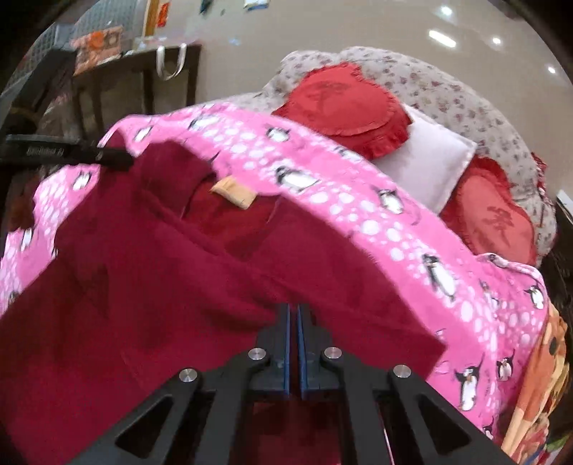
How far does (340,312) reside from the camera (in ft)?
0.39

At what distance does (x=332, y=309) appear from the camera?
0.399 feet

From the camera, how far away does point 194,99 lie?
4.428 ft

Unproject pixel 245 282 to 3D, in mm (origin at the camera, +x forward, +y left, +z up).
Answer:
(139, 28, -19)

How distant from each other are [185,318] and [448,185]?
69.4cm

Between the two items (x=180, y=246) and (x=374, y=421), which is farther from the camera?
(x=180, y=246)

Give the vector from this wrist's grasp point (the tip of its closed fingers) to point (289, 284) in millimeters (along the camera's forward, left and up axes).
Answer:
(6, 0, 18)

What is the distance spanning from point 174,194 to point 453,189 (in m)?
0.71

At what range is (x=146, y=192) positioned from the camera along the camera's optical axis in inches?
6.76

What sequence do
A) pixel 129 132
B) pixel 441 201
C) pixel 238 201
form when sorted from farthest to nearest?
pixel 441 201
pixel 129 132
pixel 238 201

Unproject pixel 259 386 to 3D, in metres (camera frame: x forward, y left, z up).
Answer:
(0.063, 0.010, -0.043)

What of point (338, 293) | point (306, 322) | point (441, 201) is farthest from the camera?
point (441, 201)

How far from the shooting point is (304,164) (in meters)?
0.28

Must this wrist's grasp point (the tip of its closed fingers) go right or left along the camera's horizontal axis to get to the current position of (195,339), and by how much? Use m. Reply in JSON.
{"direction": "left", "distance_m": 0.060}

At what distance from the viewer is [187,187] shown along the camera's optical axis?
193 millimetres

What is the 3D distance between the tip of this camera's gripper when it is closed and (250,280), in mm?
34

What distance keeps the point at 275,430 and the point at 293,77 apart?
94.1 centimetres

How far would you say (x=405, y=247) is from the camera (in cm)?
19.1

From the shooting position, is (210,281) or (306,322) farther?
(210,281)

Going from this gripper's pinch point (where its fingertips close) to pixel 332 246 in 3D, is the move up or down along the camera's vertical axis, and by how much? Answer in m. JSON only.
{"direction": "up", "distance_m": 0.042}

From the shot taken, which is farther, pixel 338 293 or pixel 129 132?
pixel 129 132

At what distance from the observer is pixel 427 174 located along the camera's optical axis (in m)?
0.48

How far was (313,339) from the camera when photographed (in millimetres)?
84

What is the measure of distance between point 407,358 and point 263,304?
9.3 cm

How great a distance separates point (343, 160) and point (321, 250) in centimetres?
19.7

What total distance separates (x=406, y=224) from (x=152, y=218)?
0.865ft

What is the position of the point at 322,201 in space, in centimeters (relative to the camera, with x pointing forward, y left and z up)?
(21.6, -3.4, 5.2)
